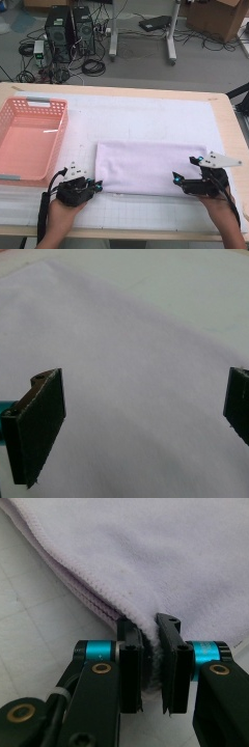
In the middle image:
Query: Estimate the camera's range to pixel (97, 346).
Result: 221 millimetres
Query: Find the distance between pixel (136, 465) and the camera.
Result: 150 millimetres
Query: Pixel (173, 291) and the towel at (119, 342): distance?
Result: 117 millimetres
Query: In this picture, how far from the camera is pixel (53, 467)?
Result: 148 millimetres
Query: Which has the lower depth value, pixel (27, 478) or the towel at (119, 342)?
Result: Pixel (27, 478)
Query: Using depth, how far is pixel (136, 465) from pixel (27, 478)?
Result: 95 millimetres
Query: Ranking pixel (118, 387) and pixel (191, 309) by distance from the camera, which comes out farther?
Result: Pixel (191, 309)
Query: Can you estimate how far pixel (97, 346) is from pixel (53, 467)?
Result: 117 millimetres
